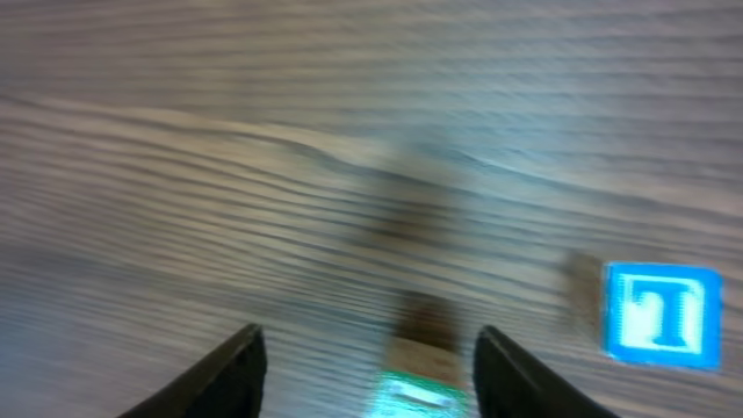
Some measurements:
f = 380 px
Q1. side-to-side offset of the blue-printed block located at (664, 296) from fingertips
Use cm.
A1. Right by 8.8 centimetres.

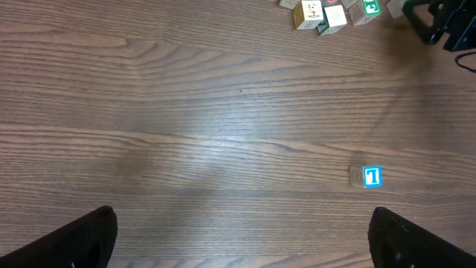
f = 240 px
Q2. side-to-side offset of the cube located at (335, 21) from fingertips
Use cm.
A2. Right by 14.0 centimetres.

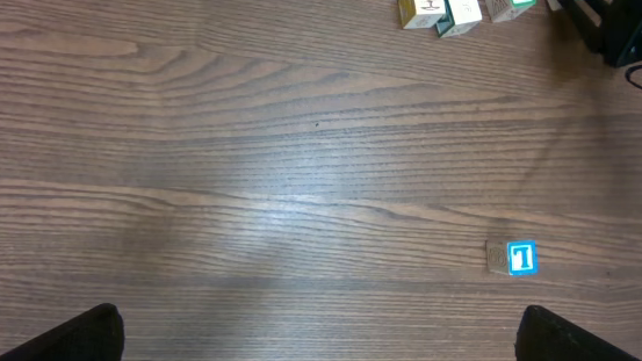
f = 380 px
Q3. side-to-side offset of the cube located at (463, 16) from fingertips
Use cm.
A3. Right by 14.0 centimetres.

